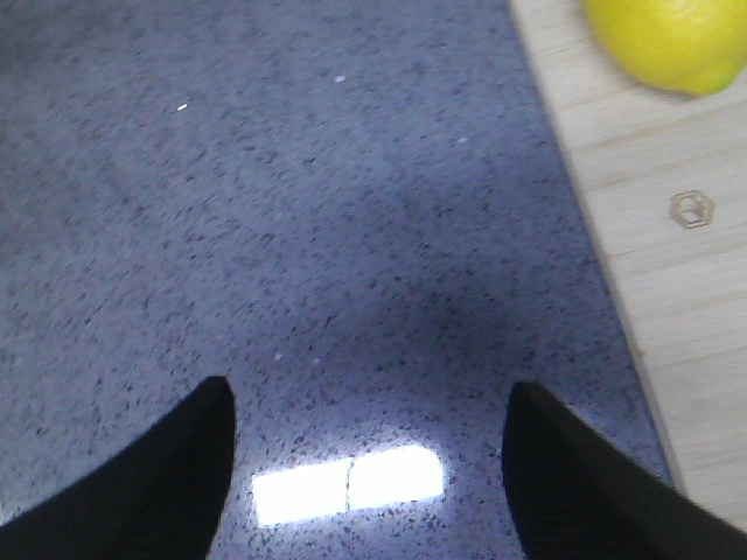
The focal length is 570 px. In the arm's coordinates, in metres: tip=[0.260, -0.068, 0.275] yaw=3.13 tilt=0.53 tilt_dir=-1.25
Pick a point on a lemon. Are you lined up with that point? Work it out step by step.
Lemon: at (678, 46)
Spot straight below the gripper: (425, 374)
Offset right in the picture ≈ 0.095 m
Offset up in the picture ≈ 0.128 m
Picture right, in the arm's axes = (cos(yaw), sin(yaw)) = (cos(3.13), sin(3.13)) = (-1.000, 0.012)
Picture up, in the arm's axes = (-sin(yaw), cos(yaw)) = (-0.012, -1.000)
Move = offset right × picture right + offset up × picture up = 0.095 × (-1.000, 0.012) + 0.128 × (-0.012, -1.000) = (-0.097, -0.127) m
New position = tip + move = (0.260, -0.068) + (-0.097, -0.127) = (0.163, -0.195) m
Distance to move = √((-0.097)² + (-0.127)²) = 0.160 m
Lined up (within 0.02 m)? 0.160 ≥ 0.02, so no
